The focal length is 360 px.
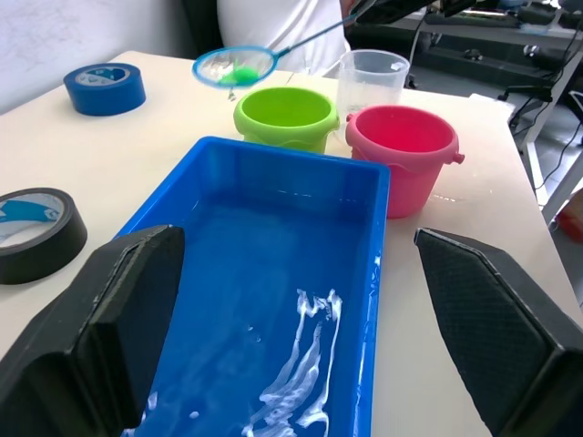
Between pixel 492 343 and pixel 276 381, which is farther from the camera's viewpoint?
pixel 276 381

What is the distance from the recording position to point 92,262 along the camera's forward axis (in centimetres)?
6.7

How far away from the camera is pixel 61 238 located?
0.305 meters

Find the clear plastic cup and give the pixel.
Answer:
[370, 77]

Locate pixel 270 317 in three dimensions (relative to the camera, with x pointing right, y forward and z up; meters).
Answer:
(-0.014, 0.275, -0.075)

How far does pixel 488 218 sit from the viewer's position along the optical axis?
39.6 centimetres

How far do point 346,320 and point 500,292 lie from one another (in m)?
0.221

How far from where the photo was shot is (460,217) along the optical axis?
393 mm

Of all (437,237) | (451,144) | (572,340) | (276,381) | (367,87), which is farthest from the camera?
(367,87)

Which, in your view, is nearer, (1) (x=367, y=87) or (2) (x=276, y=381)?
(2) (x=276, y=381)

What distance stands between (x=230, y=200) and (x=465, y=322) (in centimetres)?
33.1

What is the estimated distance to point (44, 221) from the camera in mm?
352

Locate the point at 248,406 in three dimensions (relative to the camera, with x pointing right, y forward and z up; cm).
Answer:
(-2.6, 22.7, -11.8)

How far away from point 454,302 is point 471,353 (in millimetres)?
11

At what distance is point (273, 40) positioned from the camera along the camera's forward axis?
939mm

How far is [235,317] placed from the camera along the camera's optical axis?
10.82 inches

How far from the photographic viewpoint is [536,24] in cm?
102.1
